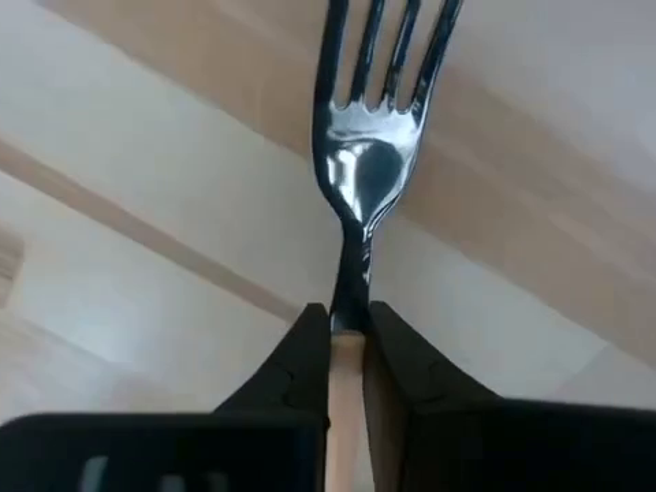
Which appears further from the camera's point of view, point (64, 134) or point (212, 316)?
point (212, 316)

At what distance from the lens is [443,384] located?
2.69 inches

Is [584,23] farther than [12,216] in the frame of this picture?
No

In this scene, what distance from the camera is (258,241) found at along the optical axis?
0.129 metres

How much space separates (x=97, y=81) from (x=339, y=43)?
0.203 ft

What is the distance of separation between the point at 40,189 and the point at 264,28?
0.079m

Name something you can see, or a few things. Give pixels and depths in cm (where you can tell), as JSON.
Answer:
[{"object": "tines", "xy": [365, 52], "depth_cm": 10.0}, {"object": "fork", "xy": [362, 149], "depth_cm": 10.2}, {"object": "orange handle", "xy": [347, 342]}]

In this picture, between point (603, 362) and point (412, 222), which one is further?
point (603, 362)

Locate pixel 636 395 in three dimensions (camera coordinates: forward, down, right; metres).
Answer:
(0.153, 0.049, 0.099)

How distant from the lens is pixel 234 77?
0.357 ft

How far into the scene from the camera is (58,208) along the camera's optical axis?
0.409 ft

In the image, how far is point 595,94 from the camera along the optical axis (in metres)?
0.111

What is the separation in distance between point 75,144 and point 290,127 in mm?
59

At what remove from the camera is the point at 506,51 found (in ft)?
0.350

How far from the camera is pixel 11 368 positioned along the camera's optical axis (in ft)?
0.501

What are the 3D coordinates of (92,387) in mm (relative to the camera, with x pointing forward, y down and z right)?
(156, 52, -87)

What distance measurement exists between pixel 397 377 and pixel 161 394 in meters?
0.119

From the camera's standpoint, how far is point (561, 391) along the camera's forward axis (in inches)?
6.03
